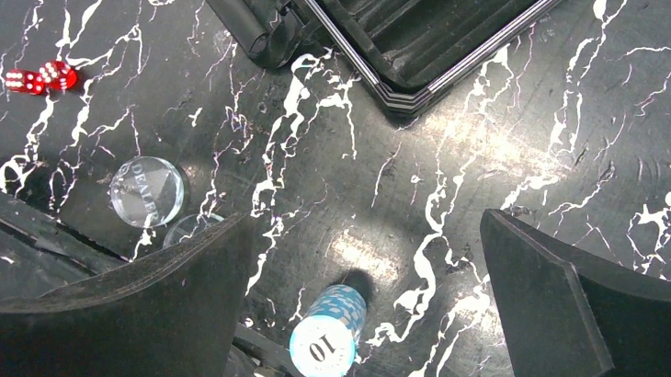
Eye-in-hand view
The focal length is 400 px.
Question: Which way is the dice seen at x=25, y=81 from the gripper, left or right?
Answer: left

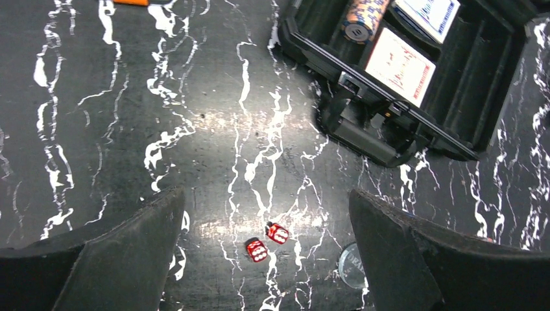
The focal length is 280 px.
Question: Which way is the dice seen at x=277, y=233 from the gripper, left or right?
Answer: right

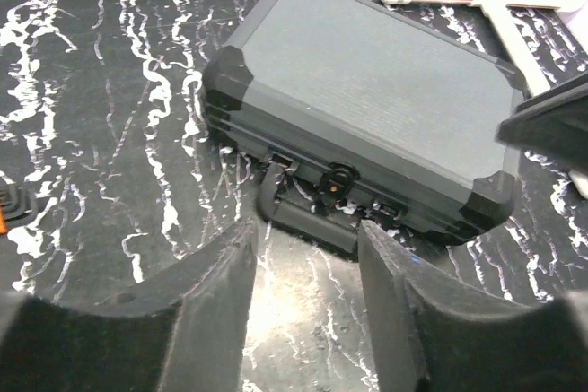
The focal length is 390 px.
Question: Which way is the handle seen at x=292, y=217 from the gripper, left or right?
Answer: left

